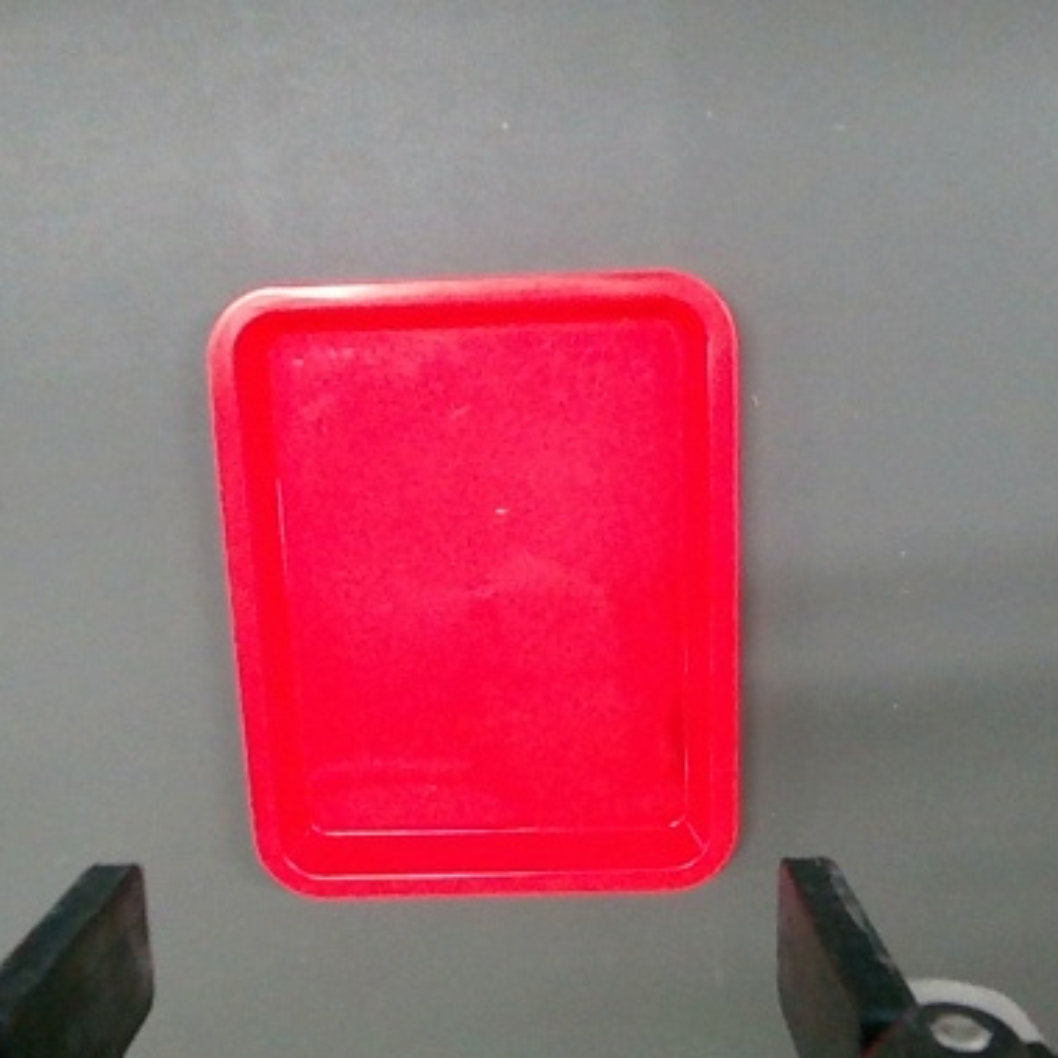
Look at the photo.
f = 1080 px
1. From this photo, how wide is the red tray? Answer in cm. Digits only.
26.9
